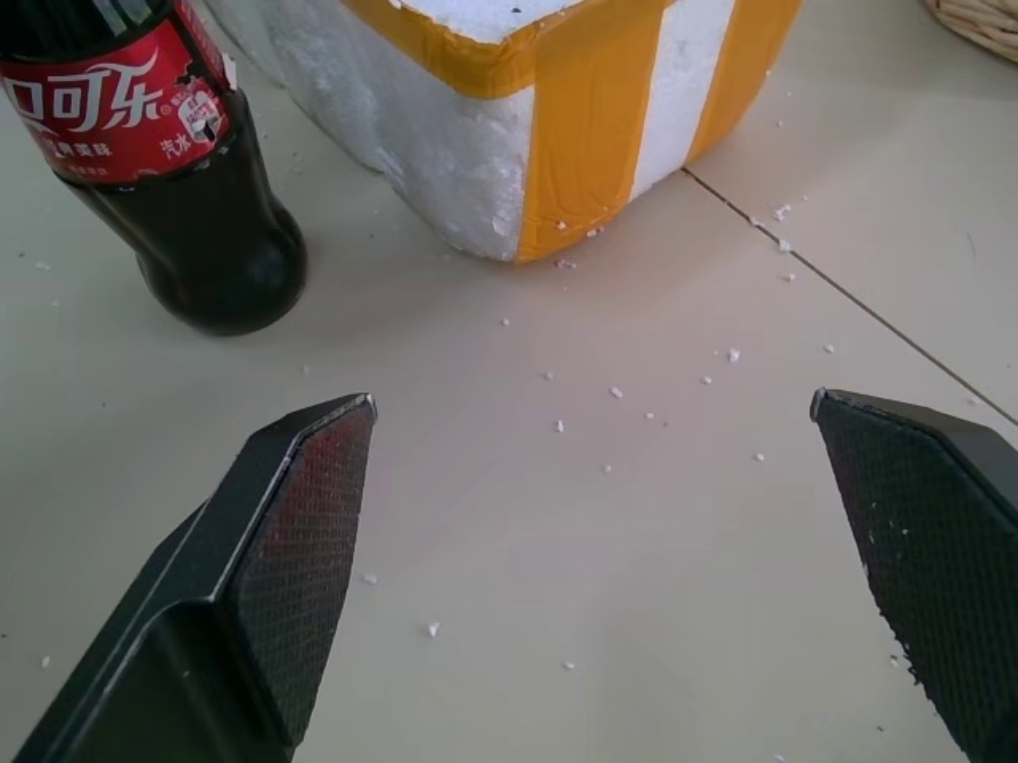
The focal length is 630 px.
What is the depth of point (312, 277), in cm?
24.2
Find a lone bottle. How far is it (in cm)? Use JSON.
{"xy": [166, 175], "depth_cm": 16.7}
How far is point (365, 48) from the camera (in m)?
0.19
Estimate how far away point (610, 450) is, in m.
0.21
